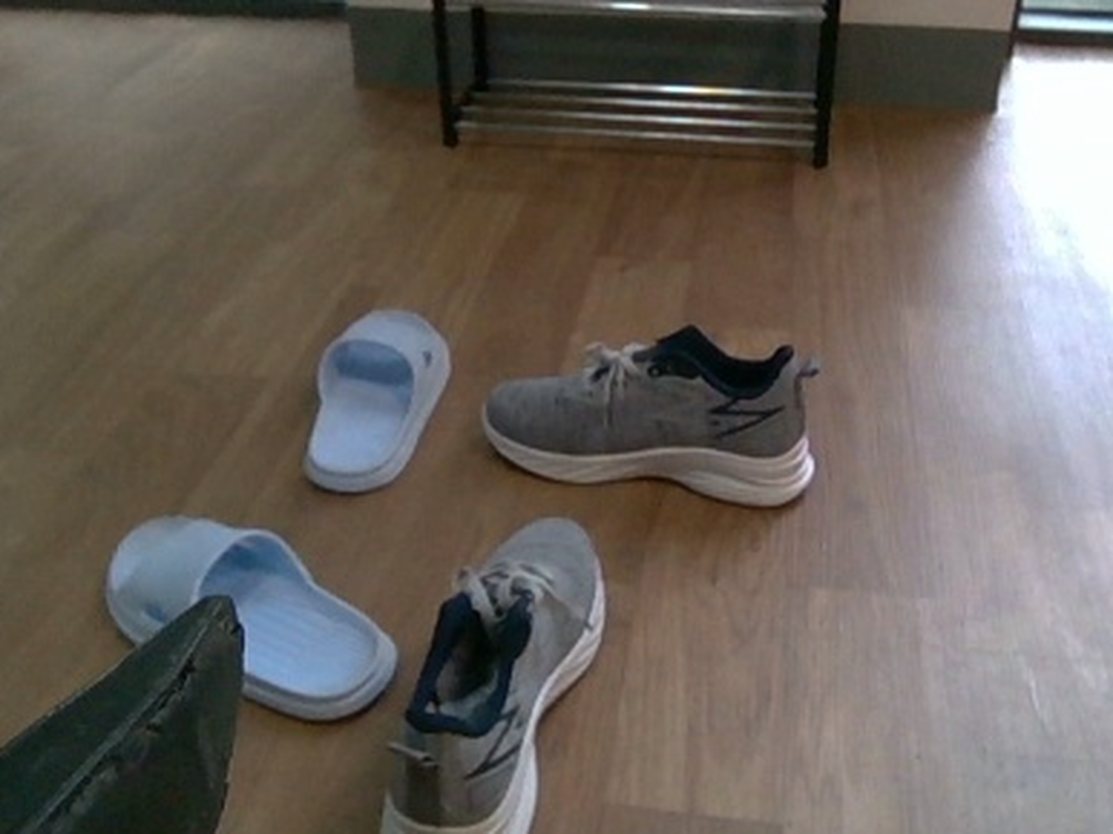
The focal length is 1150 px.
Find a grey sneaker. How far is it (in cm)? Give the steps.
Location: (703, 418)
Endpoints: (499, 387), (804, 426)
Size in the image = √((804 - 499)² + (426 - 387)²) = 307 px
Physical size ≈ 24.3 cm
Distance = focal length × physical size / size in the image = 1150 × 24.3 / 307 = 91.0 cm
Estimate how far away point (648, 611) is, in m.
0.791
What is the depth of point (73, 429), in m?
0.963
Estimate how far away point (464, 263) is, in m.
1.229
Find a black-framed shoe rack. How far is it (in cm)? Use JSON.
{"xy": [481, 96], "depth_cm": 166.0}
